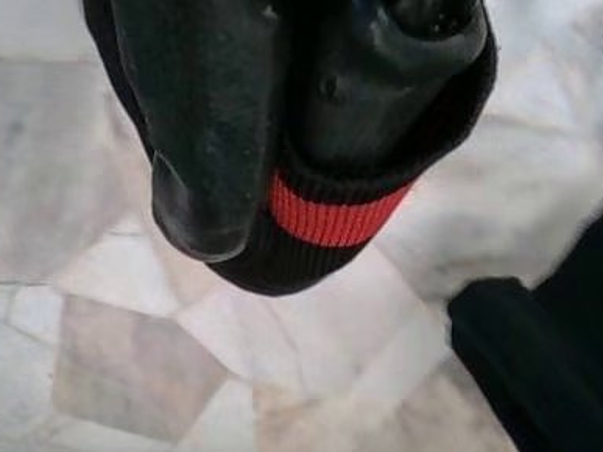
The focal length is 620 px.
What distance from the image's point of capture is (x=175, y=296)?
2.900 feet

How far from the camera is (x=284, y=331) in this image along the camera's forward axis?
0.943 meters

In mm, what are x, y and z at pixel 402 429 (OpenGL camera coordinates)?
(178, -360, -1093)

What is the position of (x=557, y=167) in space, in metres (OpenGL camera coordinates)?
(0.340, 0.076, -0.876)

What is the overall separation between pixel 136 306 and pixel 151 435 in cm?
27.3

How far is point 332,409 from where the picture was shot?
1.044 metres

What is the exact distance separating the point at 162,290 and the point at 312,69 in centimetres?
84.5

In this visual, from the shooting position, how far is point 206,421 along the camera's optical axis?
3.333 feet

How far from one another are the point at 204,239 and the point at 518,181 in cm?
85.6

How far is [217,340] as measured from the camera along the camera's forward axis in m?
0.934

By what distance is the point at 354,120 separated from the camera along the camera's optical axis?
63 millimetres

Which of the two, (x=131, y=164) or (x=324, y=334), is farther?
(x=324, y=334)

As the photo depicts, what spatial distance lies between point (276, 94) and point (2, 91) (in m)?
0.742

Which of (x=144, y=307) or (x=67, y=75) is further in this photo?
(x=144, y=307)

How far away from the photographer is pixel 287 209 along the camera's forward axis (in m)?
0.076

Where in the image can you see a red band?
[338,218]

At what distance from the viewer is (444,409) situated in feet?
3.544

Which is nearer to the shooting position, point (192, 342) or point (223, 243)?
point (223, 243)
